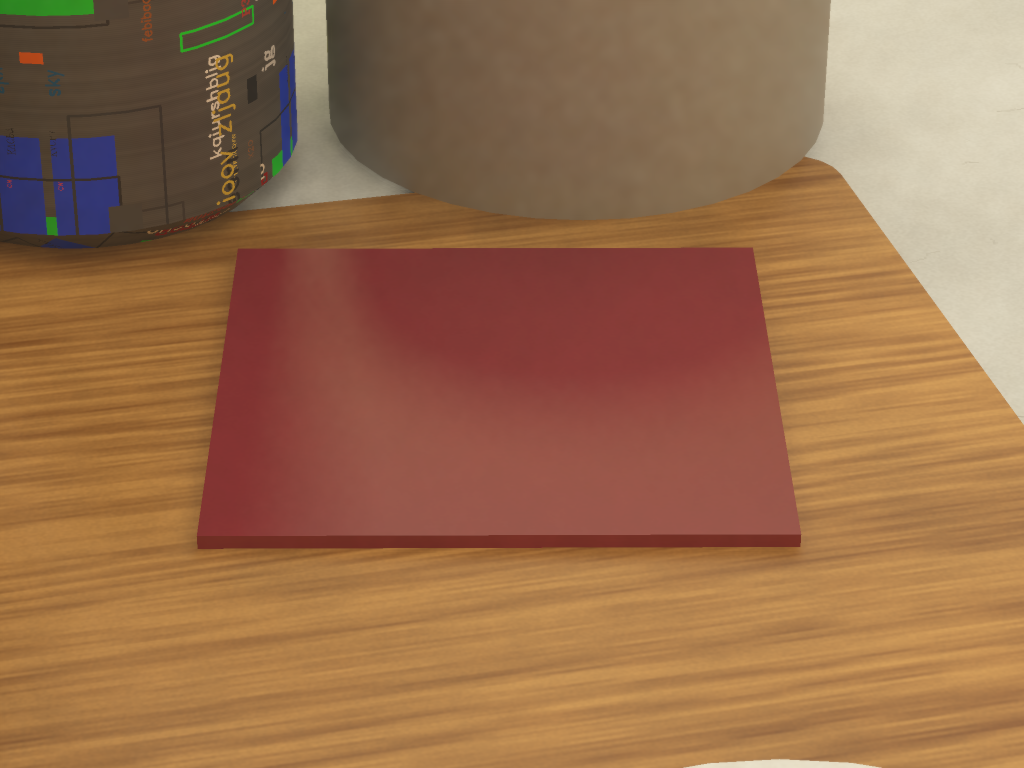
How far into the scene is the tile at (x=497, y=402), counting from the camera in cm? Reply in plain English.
Approximately 50.4 centimeters.
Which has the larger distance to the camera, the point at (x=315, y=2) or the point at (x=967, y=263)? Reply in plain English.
My answer is the point at (x=315, y=2).
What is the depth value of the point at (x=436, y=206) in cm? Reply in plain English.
The depth is 57.1 centimeters.
